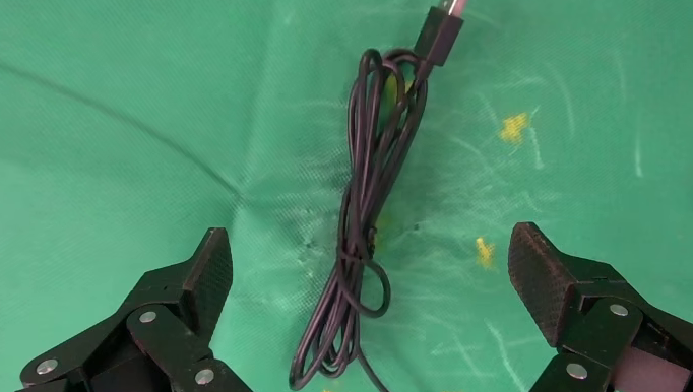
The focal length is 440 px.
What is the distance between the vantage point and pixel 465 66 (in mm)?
190

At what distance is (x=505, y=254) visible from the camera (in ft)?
0.68

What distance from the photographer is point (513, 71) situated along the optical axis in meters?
0.20

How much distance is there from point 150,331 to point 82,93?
0.347ft

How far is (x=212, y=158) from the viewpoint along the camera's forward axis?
17.2 centimetres

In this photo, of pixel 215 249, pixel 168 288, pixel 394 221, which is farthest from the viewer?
pixel 394 221

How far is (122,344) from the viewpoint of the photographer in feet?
0.32

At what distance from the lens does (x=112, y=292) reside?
171 mm

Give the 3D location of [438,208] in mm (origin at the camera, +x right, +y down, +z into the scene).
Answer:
(41, 6, 197)

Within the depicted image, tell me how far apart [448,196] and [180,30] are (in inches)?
4.98

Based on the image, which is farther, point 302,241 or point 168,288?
point 302,241

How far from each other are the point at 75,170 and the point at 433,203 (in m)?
0.14

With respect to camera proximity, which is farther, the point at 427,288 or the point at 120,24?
the point at 427,288

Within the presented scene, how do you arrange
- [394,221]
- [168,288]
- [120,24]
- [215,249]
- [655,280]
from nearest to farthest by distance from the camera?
[168,288] → [215,249] → [120,24] → [394,221] → [655,280]

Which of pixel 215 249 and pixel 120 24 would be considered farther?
pixel 120 24

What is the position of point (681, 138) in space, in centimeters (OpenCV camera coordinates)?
(16.5, -2.8, 22.0)

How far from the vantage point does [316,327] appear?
18.5 centimetres

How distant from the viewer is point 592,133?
0.684 feet

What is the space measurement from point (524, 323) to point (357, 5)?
0.17 m

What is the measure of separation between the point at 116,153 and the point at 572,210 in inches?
7.91

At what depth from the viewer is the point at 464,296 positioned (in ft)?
0.68

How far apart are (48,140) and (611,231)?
9.80 inches

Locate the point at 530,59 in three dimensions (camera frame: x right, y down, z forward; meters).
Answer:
(0.080, -0.059, 0.196)
